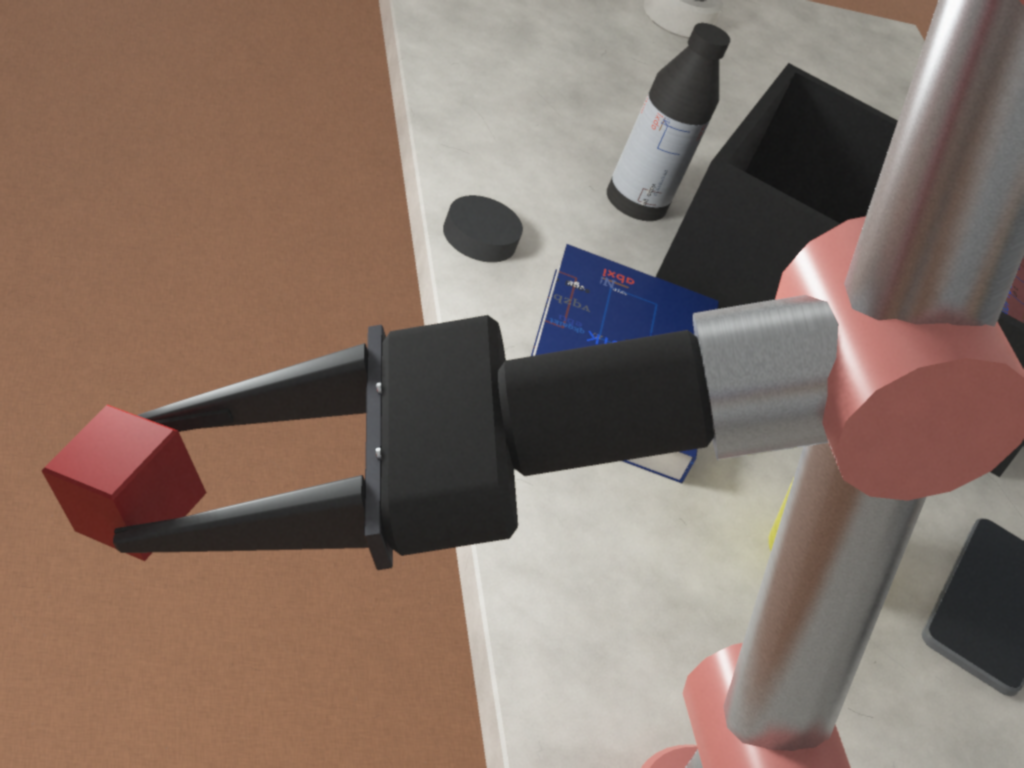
> Depth ordering question: the block seen at x=123, y=476 in front of the phone seen at x=983, y=609 relative to the camera? (yes/no)
yes
> How far from the camera would you say the cap seen at x=482, y=228 is?
~119.1 centimeters
> Please tell me the depth of the bottle seen at x=669, y=127 as seen from the camera.
~123.8 centimeters
> Depth check: which is nearer the camera, the point at x=533, y=192 or the point at x=187, y=489?
the point at x=187, y=489
> which is nearer, the point at x=156, y=218 or the point at x=382, y=500
the point at x=382, y=500
> Which one is more in the foreground, the point at x=780, y=742 or the point at x=611, y=291?
the point at x=780, y=742
> How much distance lies between the phone seen at x=983, y=609 and the cap seen at x=482, y=228, point to point?
~44.8 centimeters
> How far apart are the block seen at x=123, y=476 and the bottle seen at x=669, y=127 in real space, point to point?
~75.3 centimeters
